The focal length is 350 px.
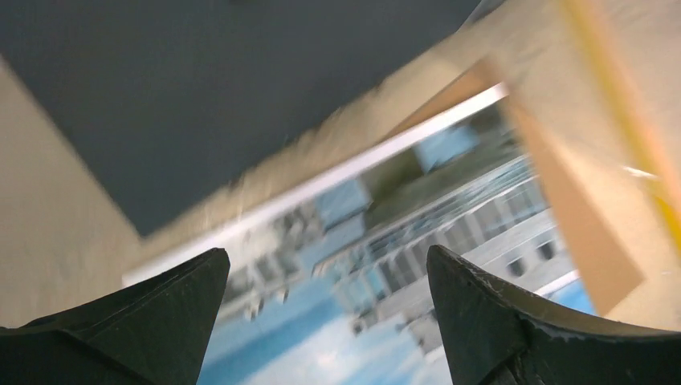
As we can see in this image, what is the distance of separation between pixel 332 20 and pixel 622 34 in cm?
32.0

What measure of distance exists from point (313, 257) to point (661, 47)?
0.436m

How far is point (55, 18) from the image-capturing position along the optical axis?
10.17 inches

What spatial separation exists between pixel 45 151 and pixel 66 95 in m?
0.073

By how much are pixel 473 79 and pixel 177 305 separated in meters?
0.338

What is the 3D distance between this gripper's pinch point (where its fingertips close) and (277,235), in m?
0.186

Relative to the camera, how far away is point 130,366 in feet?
0.262

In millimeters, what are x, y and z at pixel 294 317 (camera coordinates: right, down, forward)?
(-49, 117, 331)

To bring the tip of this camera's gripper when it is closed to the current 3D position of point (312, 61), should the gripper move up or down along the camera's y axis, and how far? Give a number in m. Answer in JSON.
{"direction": "up", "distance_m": 0.136}

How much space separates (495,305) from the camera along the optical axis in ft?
0.274

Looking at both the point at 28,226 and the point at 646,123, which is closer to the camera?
the point at 28,226

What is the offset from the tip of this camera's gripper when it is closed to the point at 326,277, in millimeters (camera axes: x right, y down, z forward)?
(-11, 54, 186)

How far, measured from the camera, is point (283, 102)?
0.927 feet

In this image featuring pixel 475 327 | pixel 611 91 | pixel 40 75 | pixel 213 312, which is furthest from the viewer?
pixel 611 91

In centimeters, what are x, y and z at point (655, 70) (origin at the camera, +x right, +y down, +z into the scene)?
(33.8, -13.7, 37.3)

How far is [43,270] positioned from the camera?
0.303 metres

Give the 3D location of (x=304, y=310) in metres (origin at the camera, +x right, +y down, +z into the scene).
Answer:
(-0.039, 0.110, 0.332)

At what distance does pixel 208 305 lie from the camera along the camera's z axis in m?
0.126

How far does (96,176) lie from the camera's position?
0.266m

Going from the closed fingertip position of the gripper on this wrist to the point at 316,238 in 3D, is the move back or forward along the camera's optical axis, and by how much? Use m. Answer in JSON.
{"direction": "forward", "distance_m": 0.182}

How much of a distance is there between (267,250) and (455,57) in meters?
0.265

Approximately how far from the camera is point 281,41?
0.280m

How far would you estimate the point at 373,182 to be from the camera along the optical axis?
0.335m

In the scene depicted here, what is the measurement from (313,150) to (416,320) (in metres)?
0.199

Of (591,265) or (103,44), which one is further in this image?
(591,265)

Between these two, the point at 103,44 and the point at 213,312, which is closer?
the point at 213,312

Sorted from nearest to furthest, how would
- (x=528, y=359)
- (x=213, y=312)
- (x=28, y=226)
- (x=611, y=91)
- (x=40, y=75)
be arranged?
(x=528, y=359), (x=213, y=312), (x=40, y=75), (x=28, y=226), (x=611, y=91)
